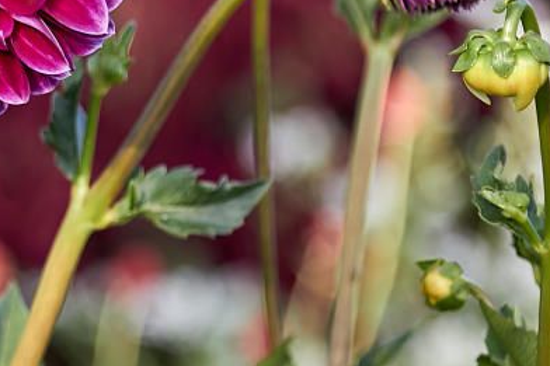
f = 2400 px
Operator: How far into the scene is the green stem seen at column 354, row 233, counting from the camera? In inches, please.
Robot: 29.2
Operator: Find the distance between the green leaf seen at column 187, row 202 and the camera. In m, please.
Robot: 0.649
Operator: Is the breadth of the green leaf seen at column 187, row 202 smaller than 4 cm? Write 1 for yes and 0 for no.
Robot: 1
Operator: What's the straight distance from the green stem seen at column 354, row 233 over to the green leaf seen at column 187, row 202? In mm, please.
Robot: 112
